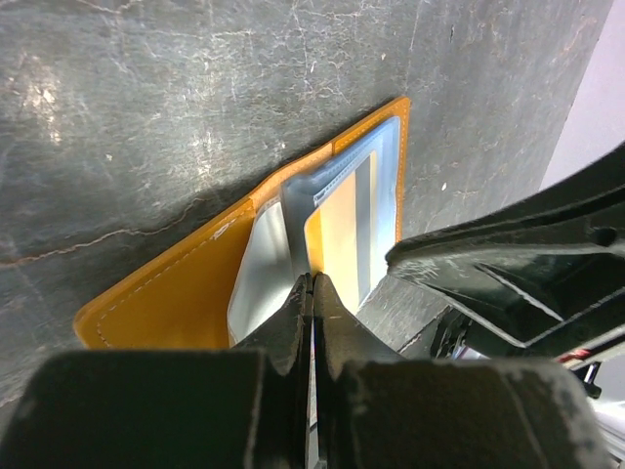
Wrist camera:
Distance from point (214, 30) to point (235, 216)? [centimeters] around 5cm
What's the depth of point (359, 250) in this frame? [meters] around 0.18m
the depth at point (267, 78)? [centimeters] around 12cm
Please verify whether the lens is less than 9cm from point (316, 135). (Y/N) N
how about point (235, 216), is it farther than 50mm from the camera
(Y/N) Y
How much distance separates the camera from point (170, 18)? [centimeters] around 9cm
